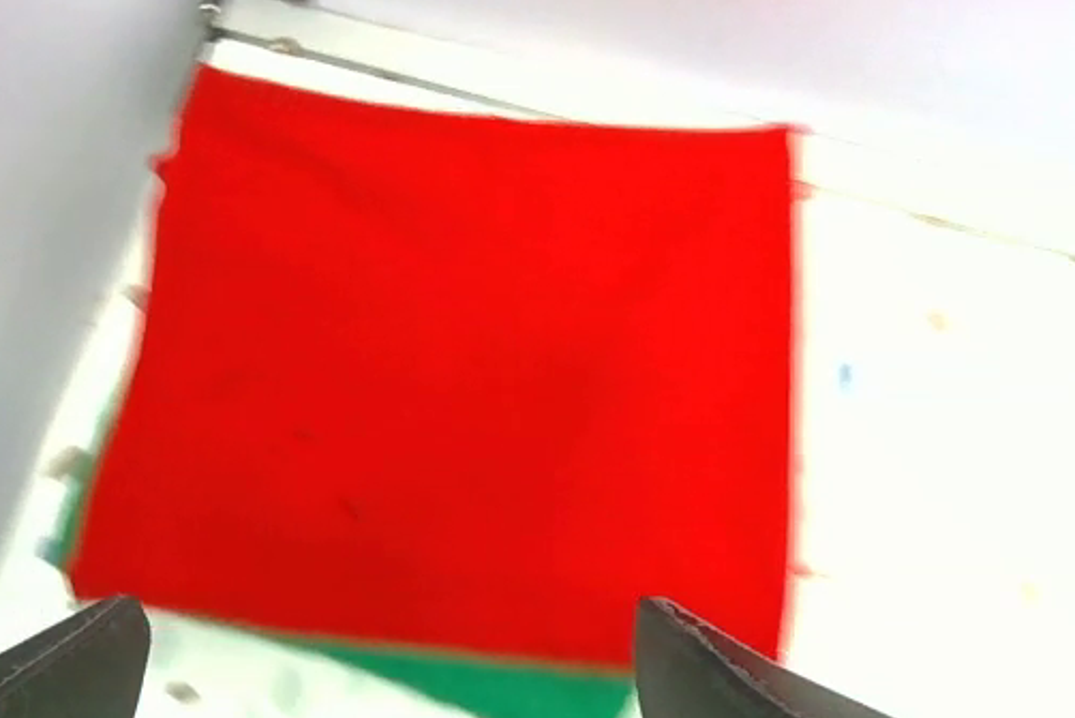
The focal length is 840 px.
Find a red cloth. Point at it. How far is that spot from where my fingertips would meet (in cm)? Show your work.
Where the fingertips would meet: at (385, 616), depth ≈ 14.8 cm
Red cloth: at (457, 395), depth ≈ 31.9 cm
Forward = object depth - fingertip depth = 31.9 - 14.8 = 17.1 cm
Right of the fingertips ≈ 1.8 cm
Down from the fingertips ≈ -5.6 cm
Total distance = sqrt(forward^2 + right^2 + down^2) = sqrt(17.1^2 + 1.8^2 + (-5.6)^2) = 18.1 cm
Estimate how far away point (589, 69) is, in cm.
36.3
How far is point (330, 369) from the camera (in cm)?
32.6
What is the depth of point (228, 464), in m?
0.32
